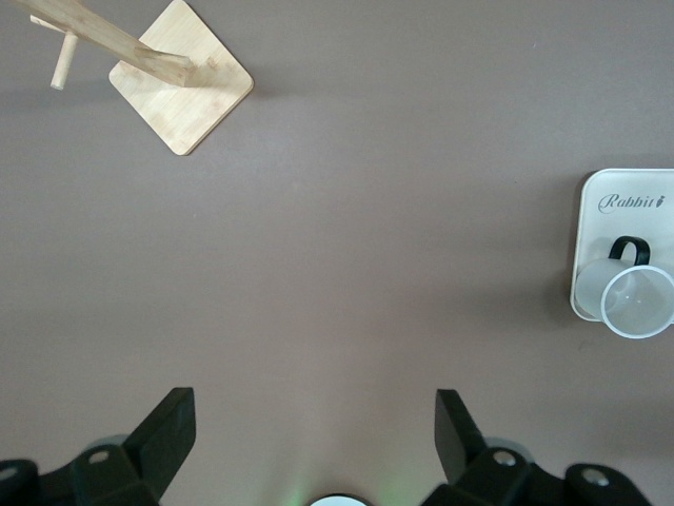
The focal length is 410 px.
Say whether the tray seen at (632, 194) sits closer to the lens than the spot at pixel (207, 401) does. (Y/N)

Y

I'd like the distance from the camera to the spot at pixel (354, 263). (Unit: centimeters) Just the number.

62.5

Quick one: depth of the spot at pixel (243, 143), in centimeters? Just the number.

61.0

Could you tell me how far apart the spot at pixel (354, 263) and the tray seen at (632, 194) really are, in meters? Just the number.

0.408

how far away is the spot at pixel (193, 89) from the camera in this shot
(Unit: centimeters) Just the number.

59.4

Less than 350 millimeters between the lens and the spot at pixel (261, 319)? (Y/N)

N

